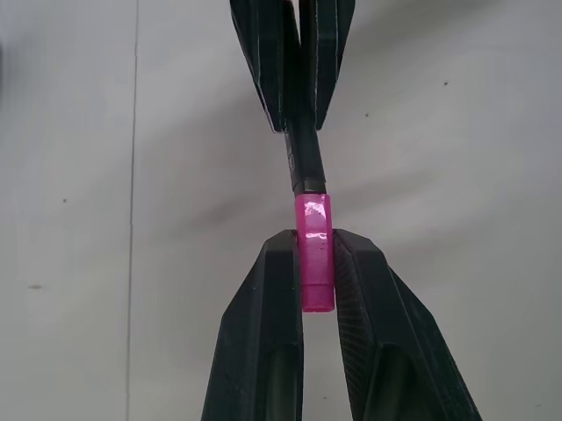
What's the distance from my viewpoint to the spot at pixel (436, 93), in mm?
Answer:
Around 184 millimetres
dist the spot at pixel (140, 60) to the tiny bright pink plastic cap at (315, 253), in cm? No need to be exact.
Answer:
Around 27 centimetres
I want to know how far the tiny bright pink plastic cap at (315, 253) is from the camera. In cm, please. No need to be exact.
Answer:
Around 9 centimetres
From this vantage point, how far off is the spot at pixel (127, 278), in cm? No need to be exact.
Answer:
Around 22 centimetres
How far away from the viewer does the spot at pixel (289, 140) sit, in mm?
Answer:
Around 102 millimetres
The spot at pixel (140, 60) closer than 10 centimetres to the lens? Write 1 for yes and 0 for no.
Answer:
0
